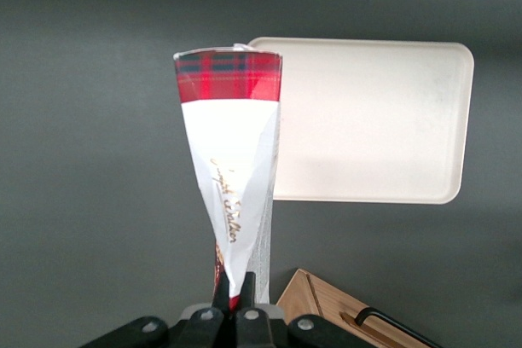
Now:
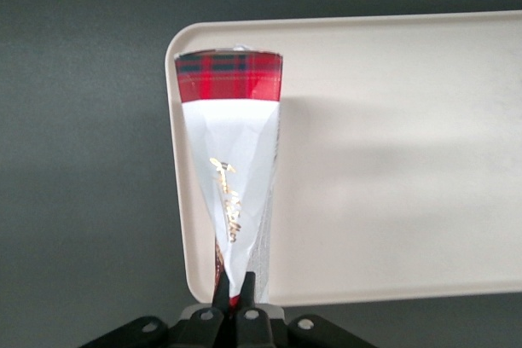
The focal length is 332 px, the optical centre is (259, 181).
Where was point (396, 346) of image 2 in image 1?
[360, 237]
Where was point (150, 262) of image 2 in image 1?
hidden
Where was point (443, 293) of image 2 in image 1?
[390, 204]
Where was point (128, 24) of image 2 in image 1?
[223, 35]
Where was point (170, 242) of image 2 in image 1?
hidden
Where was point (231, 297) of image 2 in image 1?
on the gripper
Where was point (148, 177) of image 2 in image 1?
hidden
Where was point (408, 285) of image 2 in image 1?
[368, 197]
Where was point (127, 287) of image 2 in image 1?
hidden
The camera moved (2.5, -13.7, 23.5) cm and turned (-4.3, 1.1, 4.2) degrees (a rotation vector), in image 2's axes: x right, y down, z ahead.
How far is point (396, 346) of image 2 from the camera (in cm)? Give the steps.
Match in image 1: (360, 237)
Lens distortion: small
Corrected for the turn = (360, 237) rotated by (4.3, -1.1, -4.2) degrees = (355, 204)
Shift in y = 204 - 346 = -142 px
Pixels from centre = 204 - 181 = 23 px
Depth = (focal length * move down - pixels from centre * move ahead) / shift = (332 * (-13.7) - 23 * 23.5) / (-142) = (-4548.4 - 540.5) / (-142) = -5088.9 / (-142) = 35.8 cm
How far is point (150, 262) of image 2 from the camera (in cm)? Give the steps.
Match in image 1: hidden, so can't triangulate
Depth ~ 32.7 cm
